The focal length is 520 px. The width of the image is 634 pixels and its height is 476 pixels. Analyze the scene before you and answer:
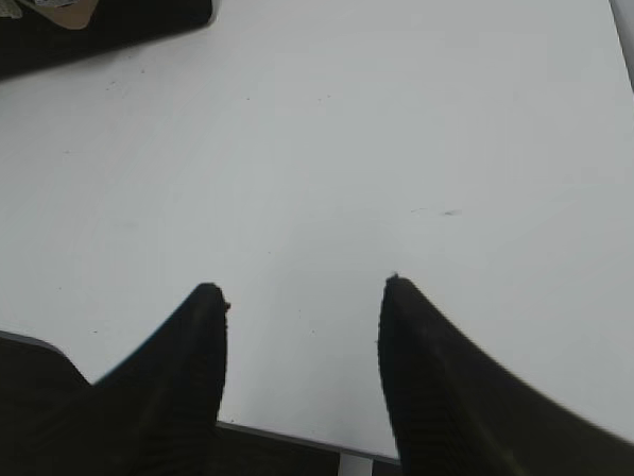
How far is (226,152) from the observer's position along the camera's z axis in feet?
1.31

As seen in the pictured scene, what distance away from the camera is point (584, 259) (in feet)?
1.28

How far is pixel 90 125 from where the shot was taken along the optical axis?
0.40 meters

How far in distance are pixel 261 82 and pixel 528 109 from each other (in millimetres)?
234

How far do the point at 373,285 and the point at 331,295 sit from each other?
30 millimetres

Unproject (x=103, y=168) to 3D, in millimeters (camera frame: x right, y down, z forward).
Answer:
(-156, -51, 380)

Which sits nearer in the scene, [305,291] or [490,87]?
[305,291]

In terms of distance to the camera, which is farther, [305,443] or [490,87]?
[490,87]

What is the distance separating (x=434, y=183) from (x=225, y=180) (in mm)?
162

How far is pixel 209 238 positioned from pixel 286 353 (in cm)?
9.6

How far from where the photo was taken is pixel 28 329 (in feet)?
1.05

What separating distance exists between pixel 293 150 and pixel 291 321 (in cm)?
13.9

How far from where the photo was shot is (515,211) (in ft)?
1.33

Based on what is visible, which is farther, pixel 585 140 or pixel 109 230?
pixel 585 140

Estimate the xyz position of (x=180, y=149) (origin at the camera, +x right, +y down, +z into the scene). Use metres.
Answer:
(-0.105, -0.068, 0.396)

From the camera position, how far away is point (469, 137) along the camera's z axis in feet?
1.43

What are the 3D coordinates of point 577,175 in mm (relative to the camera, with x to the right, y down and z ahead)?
(212, -51, 428)

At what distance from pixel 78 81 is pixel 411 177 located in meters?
0.28

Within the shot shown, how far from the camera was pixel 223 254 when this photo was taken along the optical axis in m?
0.36

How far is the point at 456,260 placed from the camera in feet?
1.24

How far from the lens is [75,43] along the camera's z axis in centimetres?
40.4
